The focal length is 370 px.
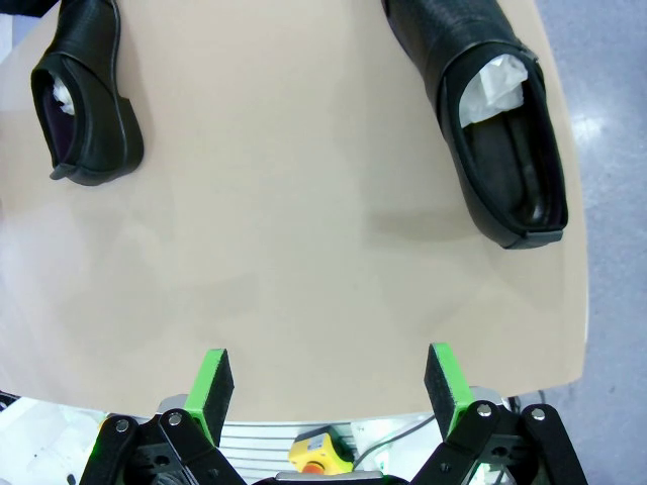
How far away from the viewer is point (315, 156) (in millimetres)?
299

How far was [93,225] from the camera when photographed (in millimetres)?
377

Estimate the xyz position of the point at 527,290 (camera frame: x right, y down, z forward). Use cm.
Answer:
(18.1, 3.5, 29.0)

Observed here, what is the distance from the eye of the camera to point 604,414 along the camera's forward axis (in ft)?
3.88

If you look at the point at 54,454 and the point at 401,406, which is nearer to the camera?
the point at 401,406

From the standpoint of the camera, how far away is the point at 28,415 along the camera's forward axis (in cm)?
61.7

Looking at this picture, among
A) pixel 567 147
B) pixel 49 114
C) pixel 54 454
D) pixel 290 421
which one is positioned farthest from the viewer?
pixel 54 454

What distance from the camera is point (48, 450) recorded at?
1.942ft

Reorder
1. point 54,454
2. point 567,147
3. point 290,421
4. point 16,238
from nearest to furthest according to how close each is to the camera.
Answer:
point 567,147, point 290,421, point 16,238, point 54,454

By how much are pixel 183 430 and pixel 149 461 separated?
0.02m

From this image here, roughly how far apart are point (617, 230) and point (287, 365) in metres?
1.27

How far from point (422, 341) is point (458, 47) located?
25.0cm

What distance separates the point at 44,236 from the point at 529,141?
56.6 centimetres

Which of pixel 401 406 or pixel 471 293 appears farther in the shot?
pixel 401 406

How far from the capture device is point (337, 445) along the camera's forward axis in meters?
0.54

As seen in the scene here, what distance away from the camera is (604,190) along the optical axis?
982 millimetres

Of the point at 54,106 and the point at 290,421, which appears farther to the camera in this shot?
the point at 290,421

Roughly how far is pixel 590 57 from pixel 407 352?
1228mm

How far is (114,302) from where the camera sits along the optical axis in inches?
15.83

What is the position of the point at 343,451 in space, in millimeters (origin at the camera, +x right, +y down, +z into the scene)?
(33, 331, 543)

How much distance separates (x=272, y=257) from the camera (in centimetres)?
33.4

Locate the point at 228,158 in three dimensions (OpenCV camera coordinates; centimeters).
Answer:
(-8.5, -8.4, 31.6)

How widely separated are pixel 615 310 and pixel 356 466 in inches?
47.20
